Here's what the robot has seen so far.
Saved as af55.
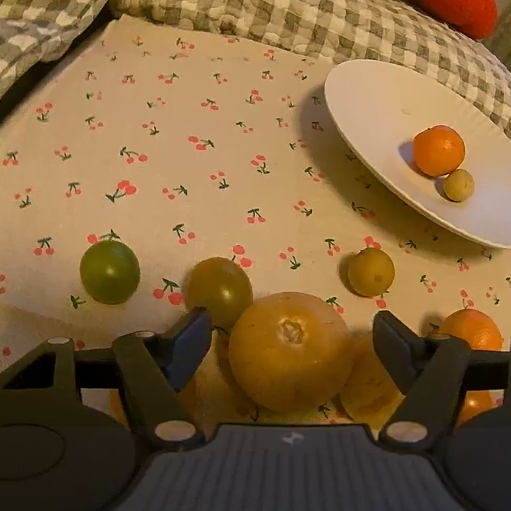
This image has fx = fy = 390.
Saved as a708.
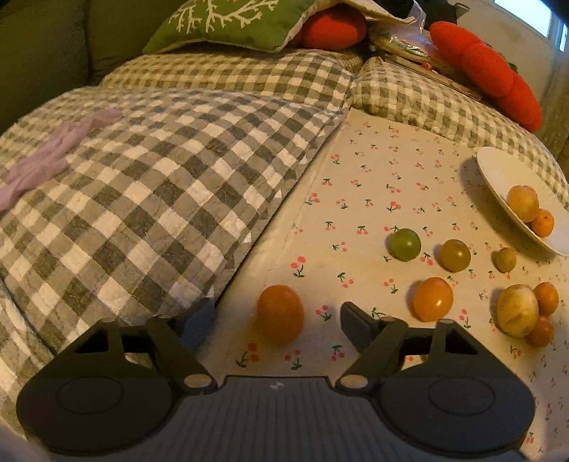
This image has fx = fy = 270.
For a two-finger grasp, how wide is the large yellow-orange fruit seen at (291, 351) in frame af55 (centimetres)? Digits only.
5.0

